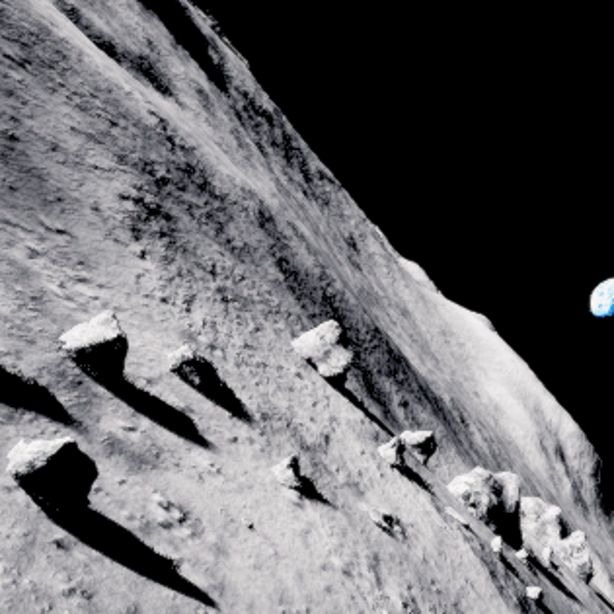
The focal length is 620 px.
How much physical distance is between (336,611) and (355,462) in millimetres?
23771

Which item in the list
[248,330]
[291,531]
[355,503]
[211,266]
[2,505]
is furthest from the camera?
[211,266]

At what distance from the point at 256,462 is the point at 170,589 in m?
15.3

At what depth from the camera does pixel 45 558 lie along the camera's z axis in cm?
1192

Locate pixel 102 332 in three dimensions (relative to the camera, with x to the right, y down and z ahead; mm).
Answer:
(-7237, 1126, 24355)

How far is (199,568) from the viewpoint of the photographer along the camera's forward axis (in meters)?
15.4

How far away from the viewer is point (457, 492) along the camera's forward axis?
6518 centimetres

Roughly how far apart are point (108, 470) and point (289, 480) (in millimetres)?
12568

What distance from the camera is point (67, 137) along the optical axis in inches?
2086

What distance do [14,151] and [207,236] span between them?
80.8 feet

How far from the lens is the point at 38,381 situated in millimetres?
20463

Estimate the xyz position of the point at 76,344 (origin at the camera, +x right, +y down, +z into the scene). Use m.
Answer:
(-7.92, 1.51, 23.74)

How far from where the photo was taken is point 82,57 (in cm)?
7378

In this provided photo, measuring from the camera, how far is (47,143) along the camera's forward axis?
160 feet

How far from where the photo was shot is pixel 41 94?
180 feet

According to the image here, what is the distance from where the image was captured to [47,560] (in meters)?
11.9

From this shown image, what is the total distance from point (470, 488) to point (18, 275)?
169 feet

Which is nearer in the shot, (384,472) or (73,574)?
(73,574)

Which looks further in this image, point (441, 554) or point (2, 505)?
point (441, 554)

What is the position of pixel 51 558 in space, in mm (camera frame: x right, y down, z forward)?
(-4711, 4777, 12027)

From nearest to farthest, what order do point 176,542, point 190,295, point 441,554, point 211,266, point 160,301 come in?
point 176,542 → point 441,554 → point 160,301 → point 190,295 → point 211,266

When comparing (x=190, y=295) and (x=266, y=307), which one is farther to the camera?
(x=266, y=307)

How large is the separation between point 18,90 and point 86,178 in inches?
295
